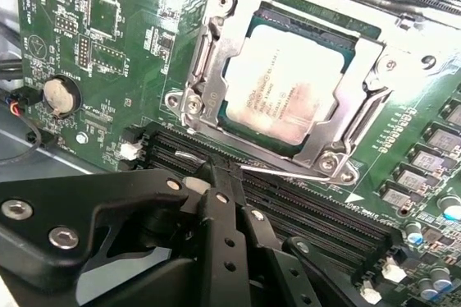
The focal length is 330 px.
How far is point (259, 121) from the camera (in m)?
0.15
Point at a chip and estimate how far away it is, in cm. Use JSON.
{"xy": [281, 89], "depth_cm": 13.8}
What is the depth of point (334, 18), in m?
0.12
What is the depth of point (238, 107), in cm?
14.9
